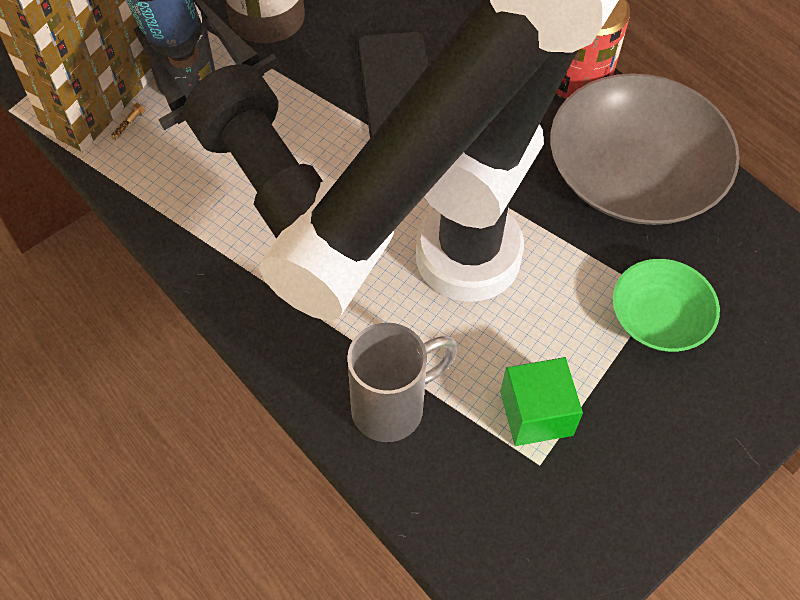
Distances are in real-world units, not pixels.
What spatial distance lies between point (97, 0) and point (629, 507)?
0.687 metres

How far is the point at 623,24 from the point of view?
1036 mm

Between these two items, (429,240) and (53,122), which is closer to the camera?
(429,240)

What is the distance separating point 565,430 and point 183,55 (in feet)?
1.650

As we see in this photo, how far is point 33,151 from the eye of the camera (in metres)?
1.803

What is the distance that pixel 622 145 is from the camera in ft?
3.576

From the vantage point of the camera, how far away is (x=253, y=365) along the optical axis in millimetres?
960

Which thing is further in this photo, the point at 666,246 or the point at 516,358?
the point at 666,246

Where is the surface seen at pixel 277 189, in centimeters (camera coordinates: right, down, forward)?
(-10.1, -9.1, 84.6)

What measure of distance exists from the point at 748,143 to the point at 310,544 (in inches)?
36.51

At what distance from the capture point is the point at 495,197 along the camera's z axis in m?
0.839

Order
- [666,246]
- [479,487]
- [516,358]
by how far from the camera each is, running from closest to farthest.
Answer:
[479,487], [516,358], [666,246]

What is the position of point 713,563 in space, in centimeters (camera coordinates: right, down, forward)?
(51.7, 43.4, 168.8)

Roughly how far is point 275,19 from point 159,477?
91.1 centimetres

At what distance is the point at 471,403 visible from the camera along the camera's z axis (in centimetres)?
94.3

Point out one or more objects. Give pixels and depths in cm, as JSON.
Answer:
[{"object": "bowl", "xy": [644, 149], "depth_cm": 108.8}]

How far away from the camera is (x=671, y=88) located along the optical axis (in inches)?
42.68

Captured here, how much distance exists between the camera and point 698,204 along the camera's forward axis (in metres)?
1.030
